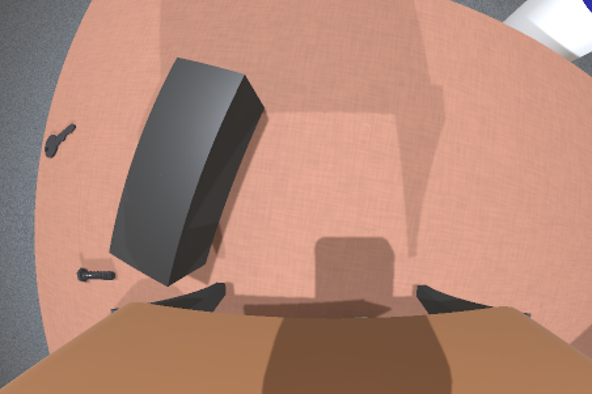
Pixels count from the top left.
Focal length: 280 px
In the wrist camera image, what side-to-side and up-down translation aligns the tool tip with the key in m? Roughly is fine.
Answer: 0.21 to the left / 0.10 up
What is the Euclidean distance from the gripper fingertips to the bolt in m? Roughly is fine. Digits only.
Answer: 0.16
According to the camera on the gripper, do we move up or down to point at the block?
Answer: up
Does the end effector have to travel left to line up with the block? Return a boolean.
Answer: true
Side of the surface at 495,212 with respect to the end effector: left or right?
Answer: right
